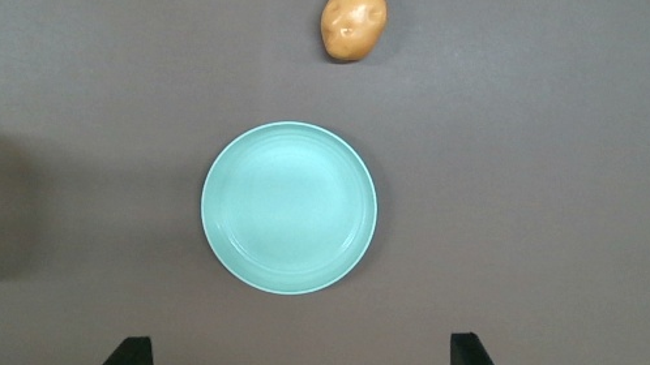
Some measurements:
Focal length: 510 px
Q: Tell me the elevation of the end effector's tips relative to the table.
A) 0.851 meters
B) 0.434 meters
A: B) 0.434 meters
